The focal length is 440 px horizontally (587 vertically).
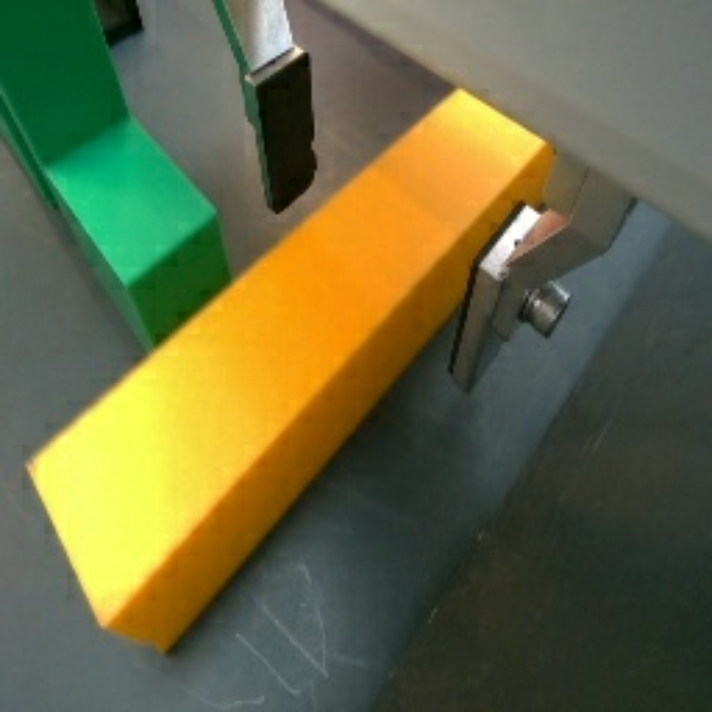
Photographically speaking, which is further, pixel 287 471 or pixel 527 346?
pixel 527 346

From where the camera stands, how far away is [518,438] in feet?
0.474

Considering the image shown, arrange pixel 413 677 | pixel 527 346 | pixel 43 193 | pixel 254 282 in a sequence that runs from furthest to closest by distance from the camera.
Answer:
pixel 43 193 → pixel 527 346 → pixel 254 282 → pixel 413 677

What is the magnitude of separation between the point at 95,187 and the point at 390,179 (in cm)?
9.1

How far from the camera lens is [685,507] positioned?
0.092 metres

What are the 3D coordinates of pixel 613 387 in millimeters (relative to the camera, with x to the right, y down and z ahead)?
(81, 7, 131)

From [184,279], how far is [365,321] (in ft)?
0.178

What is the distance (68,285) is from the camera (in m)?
0.171

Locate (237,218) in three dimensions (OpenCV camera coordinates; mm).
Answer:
(-48, -45, 187)

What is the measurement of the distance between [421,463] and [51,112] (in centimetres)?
13.8

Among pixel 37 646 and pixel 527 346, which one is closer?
pixel 37 646

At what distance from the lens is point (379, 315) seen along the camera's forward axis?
119 millimetres

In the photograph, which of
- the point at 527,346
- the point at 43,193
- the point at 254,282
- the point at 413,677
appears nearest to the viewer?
the point at 413,677

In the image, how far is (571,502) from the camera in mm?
111

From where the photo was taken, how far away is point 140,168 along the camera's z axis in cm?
13.2

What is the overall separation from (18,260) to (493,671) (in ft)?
0.666

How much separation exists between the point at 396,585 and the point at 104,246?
10.9cm

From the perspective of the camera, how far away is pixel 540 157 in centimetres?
15.4

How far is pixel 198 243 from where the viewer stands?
12.5 cm

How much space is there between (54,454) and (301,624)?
0.071 meters

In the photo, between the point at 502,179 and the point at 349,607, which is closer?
the point at 349,607

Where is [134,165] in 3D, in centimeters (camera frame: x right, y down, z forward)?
(-6.6, -4.4, 13.3)

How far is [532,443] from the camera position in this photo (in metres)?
0.144
